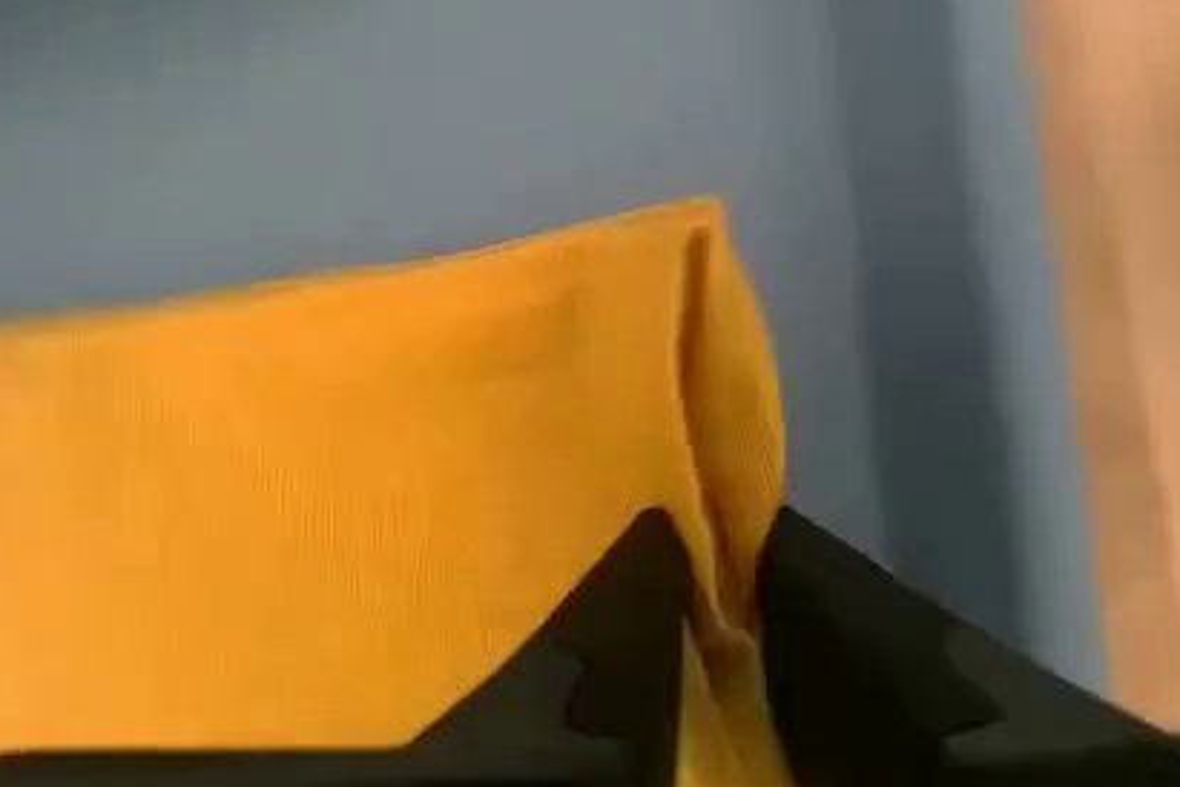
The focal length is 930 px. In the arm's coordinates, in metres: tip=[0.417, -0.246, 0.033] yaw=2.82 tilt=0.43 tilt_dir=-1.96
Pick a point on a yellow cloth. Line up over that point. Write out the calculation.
Yellow cloth: pixel (710, 394)
Where the gripper would land: (710, 537)
Gap right in the picture ≈ 0.001 m
Gap up in the picture ≈ 0.017 m
Picture right, in the arm's axes = (cos(yaw), sin(yaw)) = (cos(2.82), sin(2.82)) = (-0.949, 0.316)
Picture up, in the arm's axes = (-sin(yaw), cos(yaw)) = (-0.316, -0.949)
Move = gap right × picture right + gap up × picture up = 0.001 × (-0.949, 0.316) + 0.017 × (-0.316, -0.949) = (-0.006, -0.016) m
Goal = tip + move = (0.417, -0.246) + (-0.006, -0.016) = (0.411, -0.262) m
Distance to move = √((-0.006)² + (-0.016)²) = 0.017 m
Lined up already (within 0.02 m)? 0.017 < 0.02, so yes
